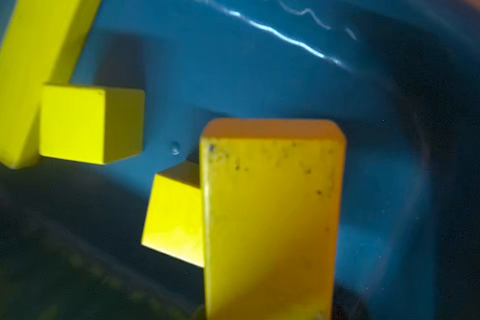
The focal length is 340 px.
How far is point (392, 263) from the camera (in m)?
0.147
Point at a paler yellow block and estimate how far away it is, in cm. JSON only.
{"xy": [56, 9], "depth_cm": 15.4}
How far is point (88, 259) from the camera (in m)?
0.173
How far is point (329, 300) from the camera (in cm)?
7.9
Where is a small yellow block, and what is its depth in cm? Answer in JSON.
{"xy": [92, 119], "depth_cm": 14.2}
